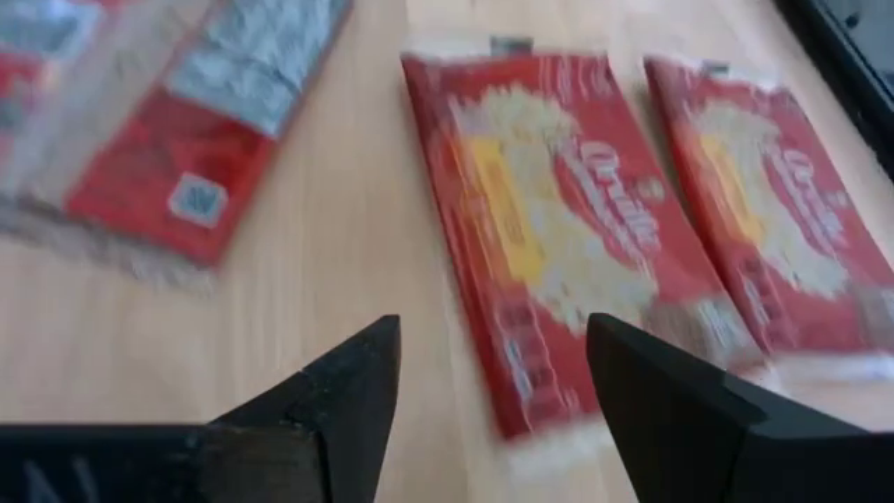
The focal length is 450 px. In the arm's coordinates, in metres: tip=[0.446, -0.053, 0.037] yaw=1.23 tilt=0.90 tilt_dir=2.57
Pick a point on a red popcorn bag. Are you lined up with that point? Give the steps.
Red popcorn bag: pixel (805, 270)
Where the gripper would land if it went straight down: (448, 374)
Gap right in the image ≈ 0.161 m
Gap up in the image ≈ 0.053 m
Image right, in the arm's axes = (cos(yaw), sin(yaw)) = (cos(1.23), sin(1.23)) = (0.334, 0.942)
Image up, in the arm's axes = (-sin(yaw), cos(yaw)) = (-0.942, 0.334)
Move = gap right × image right + gap up × image up = 0.161 × (0.334, 0.942) + 0.053 × (-0.942, 0.334) = (0.004, 0.169) m
Goal = tip + move = (0.446, -0.053) + (0.004, 0.169) = (0.450, 0.116) m
Length of the move = √(0.004² + 0.169²) = 0.169 m
Lined up (within 0.02 m)? 0.169 ≥ 0.02, so no
